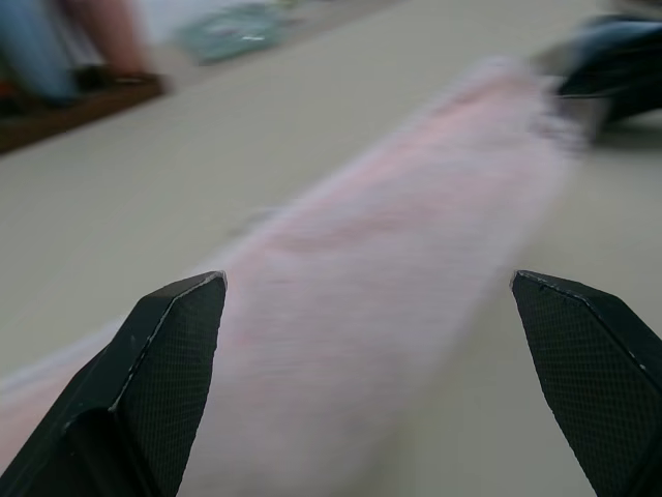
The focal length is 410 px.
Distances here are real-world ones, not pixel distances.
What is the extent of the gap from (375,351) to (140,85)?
39.8 cm

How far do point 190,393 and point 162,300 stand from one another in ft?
0.061

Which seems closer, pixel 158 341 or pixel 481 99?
pixel 158 341

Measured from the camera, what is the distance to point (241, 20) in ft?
1.822

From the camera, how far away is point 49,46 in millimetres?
361

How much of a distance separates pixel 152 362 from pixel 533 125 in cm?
32.0

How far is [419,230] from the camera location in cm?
23.0

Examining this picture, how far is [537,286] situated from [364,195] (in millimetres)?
175

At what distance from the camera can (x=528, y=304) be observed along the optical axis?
9.5 cm

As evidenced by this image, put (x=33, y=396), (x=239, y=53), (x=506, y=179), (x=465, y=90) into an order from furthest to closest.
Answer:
(x=239, y=53) → (x=465, y=90) → (x=506, y=179) → (x=33, y=396)

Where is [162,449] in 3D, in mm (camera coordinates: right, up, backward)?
(-27, -32, -65)

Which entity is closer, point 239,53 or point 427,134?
point 427,134

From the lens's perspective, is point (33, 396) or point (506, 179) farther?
point (506, 179)

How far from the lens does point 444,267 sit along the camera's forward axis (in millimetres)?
207

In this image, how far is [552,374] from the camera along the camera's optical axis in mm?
85

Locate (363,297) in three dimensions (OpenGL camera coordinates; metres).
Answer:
(0.015, -0.023, -0.196)

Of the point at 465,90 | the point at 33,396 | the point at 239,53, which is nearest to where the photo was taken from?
the point at 33,396

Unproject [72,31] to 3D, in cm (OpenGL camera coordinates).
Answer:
(-25.4, 21.5, -39.7)

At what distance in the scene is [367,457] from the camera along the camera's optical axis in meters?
0.136

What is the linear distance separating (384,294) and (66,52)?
394 mm

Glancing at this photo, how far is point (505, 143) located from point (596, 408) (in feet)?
0.835

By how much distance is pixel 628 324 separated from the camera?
6.8 centimetres

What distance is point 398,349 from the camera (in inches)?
6.75
